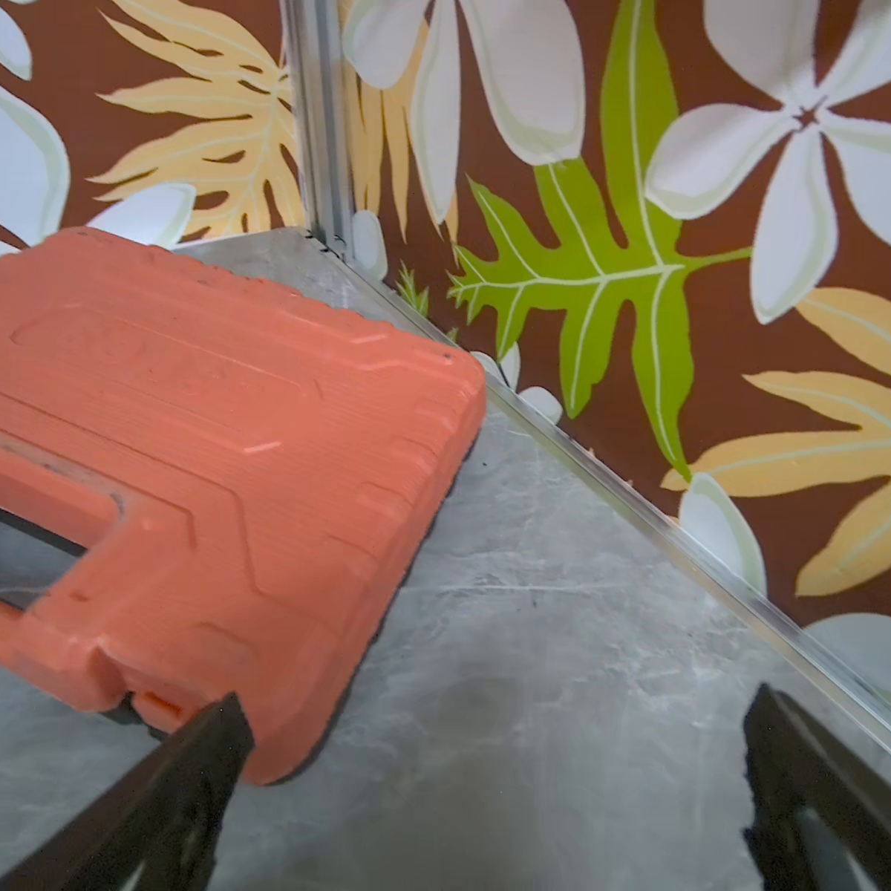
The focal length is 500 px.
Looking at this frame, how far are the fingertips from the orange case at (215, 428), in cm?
I'd put it at 16.3 cm.

